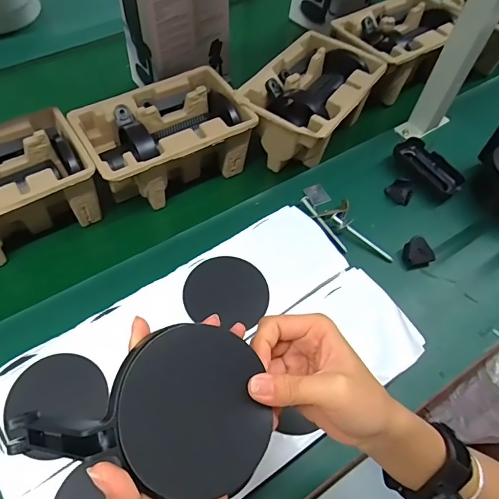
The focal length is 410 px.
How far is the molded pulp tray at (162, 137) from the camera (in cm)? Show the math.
Edge pixels: (98, 172), (248, 104)
Physical size ≈ 23.8 cm
Size in the image = √((248 - 98)² + (172 - 104)²) = 165 px
Distance from the camera = focal length · physical size / size in the image = 410 · 23.8 / 165 = 59.1 cm
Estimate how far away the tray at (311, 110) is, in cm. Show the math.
Edge pixels: (370, 54), (268, 169)
Physical size ≈ 24.1 cm
Size in the image = √((370 - 268)² + (169 - 54)²) = 154 px
Distance from the camera = focal length · physical size / size in the image = 410 · 24.1 / 154 = 64.2 cm
